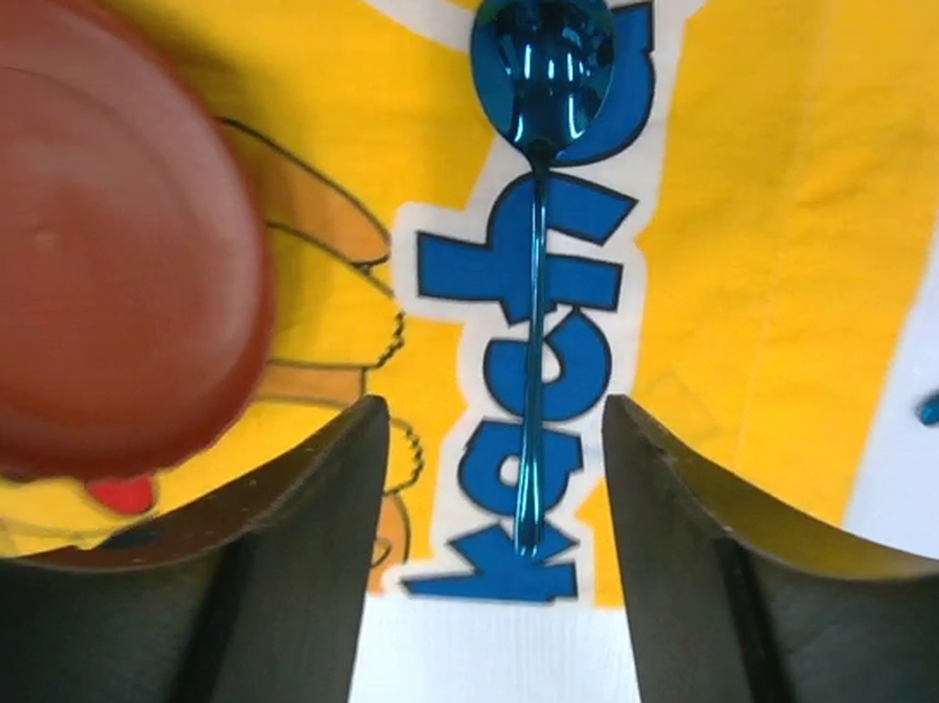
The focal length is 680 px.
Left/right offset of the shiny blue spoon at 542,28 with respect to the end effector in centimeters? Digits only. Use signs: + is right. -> 1.2
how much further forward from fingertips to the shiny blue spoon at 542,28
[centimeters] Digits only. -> 8.2
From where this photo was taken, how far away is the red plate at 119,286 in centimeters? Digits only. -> 22.6
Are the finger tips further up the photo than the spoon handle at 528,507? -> yes
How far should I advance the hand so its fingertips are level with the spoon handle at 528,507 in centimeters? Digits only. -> 3.1
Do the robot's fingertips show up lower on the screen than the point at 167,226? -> yes
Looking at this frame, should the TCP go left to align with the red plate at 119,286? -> yes
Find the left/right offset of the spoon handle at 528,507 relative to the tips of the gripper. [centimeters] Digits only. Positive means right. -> 1.1
